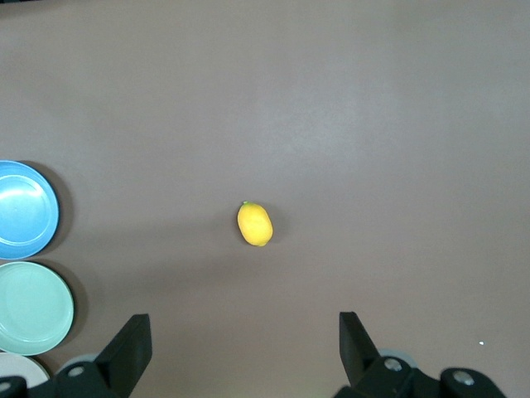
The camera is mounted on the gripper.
Input: Straight-line distance, gripper fingertips to the lemon at <254, 223> (centimeters)?
Output: 43.0 cm.
